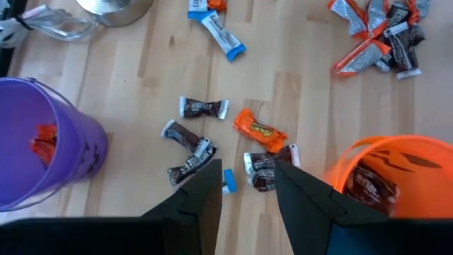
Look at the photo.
Input: Would a small rightward step of the gripper, as seen by the wrist camera, shrink its side-to-side gap to the purple cup at (x=42, y=142)?
A: no
B: yes
Output: A
Input: From the camera's own point of view, is the purple cup at (x=42, y=142) toward its left or right?
A: left
B: right
Output: A
